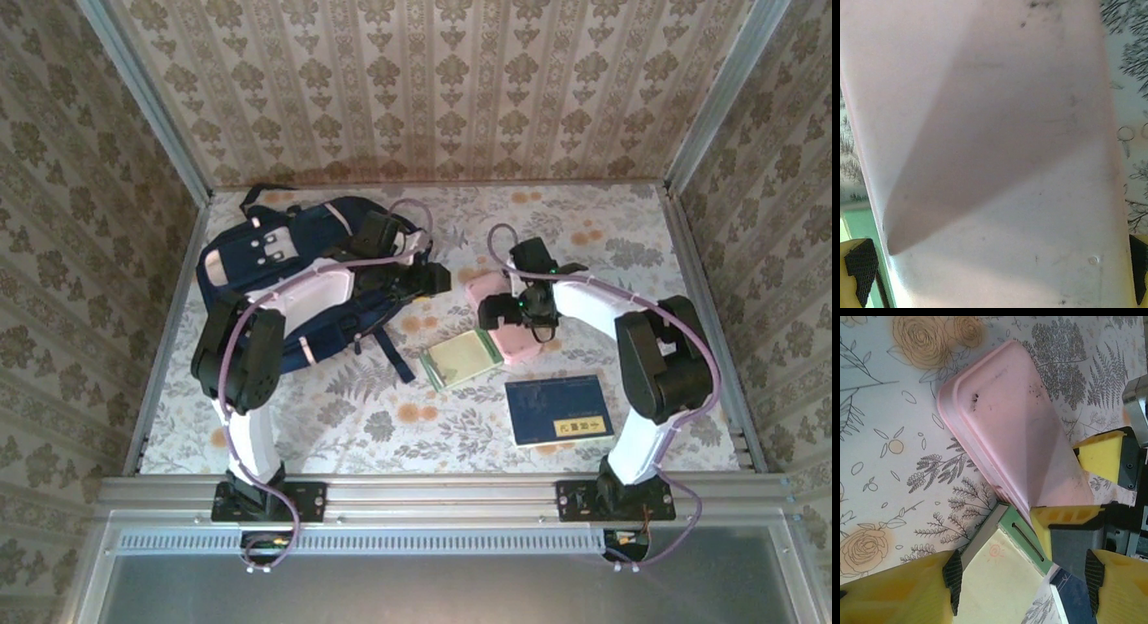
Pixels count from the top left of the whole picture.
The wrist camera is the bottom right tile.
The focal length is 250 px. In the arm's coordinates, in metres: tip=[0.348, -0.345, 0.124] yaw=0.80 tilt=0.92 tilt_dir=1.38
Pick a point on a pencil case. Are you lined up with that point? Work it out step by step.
Pencil case: at (1004, 419)
Where the gripper would land if lowered straight down: (906, 524)
Gap right in the picture ≈ 0.060 m
Gap up in the picture ≈ 0.073 m
Picture right, in the arm's axes = (cos(yaw), sin(yaw)) = (cos(0.80), sin(0.80)) = (0.697, 0.717)
Picture up, in the arm's axes = (-sin(yaw), cos(yaw)) = (-0.717, 0.697)
Move = gap right * picture right + gap up * picture up = 0.060 * (0.697, 0.717) + 0.073 * (-0.717, 0.697) = (-0.011, 0.094) m
Target = tip + move = (0.348, -0.345) + (-0.011, 0.094) = (0.337, -0.251) m
Distance to move = sqrt((-0.011)^2 + 0.094^2) = 0.095 m
Lined up (within 0.02 m)? 0.095 >= 0.02, so no
